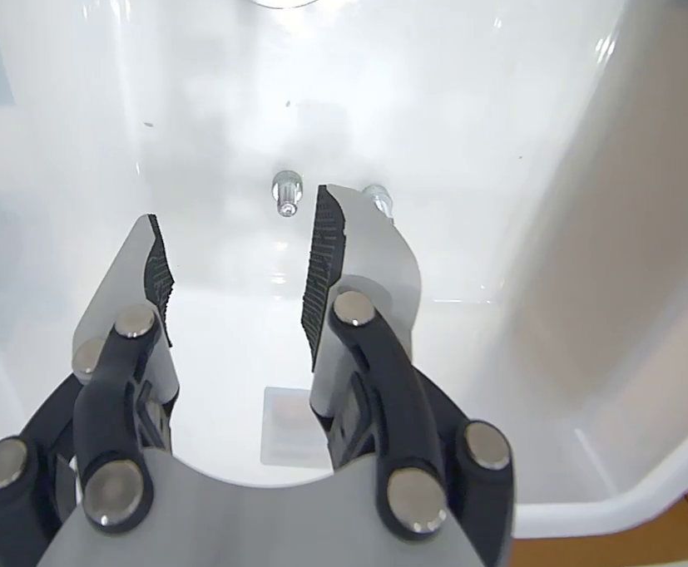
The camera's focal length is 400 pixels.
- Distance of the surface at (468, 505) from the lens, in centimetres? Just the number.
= 7.1
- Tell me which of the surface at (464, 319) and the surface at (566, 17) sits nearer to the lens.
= surface at (566, 17)
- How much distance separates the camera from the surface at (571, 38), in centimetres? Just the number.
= 13.6
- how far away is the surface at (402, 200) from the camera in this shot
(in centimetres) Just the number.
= 17.2
